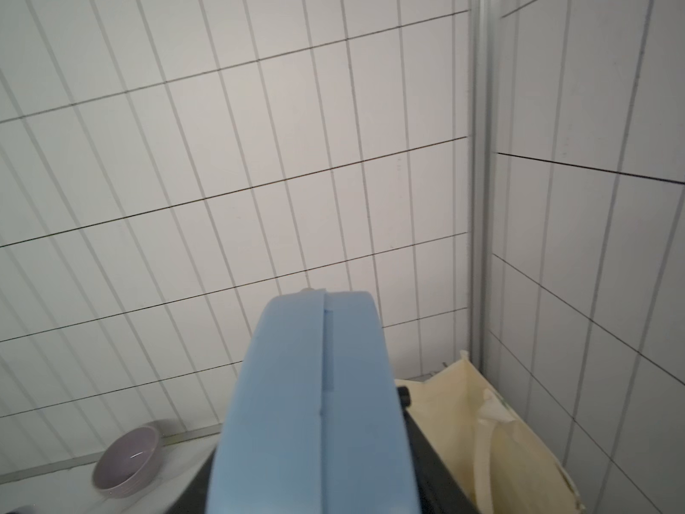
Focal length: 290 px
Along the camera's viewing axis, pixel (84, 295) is 49.4 centimetres out.
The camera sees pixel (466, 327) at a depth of 63.4 centimetres.
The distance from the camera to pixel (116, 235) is 46.5 centimetres.
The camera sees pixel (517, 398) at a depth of 57.8 centimetres.
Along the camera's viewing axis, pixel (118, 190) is 44.1 centimetres out.
